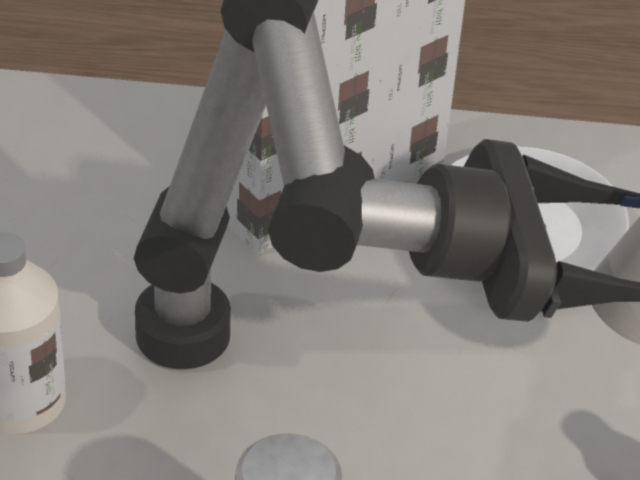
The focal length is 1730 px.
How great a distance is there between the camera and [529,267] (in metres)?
1.05

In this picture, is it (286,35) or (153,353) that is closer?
(286,35)

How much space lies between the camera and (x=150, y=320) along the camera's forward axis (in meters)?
1.27

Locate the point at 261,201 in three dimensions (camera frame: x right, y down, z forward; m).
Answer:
(-0.045, -0.030, 1.341)

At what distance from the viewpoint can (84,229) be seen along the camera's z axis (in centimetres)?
139.1

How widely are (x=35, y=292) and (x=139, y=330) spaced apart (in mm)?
128

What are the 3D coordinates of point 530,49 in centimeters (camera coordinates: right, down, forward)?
(36.6, -33.1, 301.0)

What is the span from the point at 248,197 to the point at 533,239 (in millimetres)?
347

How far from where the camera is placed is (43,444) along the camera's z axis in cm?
122.8

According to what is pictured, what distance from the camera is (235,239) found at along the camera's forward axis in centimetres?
139.1

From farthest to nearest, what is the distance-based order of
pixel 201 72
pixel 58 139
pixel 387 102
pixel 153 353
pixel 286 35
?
1. pixel 201 72
2. pixel 58 139
3. pixel 387 102
4. pixel 153 353
5. pixel 286 35

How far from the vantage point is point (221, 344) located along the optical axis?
4.218 ft

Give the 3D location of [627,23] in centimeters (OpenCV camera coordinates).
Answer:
(54.7, -38.5, 308.1)

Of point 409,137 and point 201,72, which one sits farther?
point 201,72

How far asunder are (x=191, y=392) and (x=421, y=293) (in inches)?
8.13

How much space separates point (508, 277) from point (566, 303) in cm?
4.9

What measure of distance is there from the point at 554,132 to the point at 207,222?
42.7cm

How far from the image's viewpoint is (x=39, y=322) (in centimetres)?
117.0

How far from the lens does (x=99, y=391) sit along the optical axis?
1266mm

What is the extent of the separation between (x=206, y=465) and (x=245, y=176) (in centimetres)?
24.1

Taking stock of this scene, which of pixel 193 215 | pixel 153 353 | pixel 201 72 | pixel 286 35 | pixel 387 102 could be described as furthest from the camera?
pixel 201 72

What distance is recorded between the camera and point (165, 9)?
3.04m

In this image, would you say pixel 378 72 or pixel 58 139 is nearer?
pixel 378 72
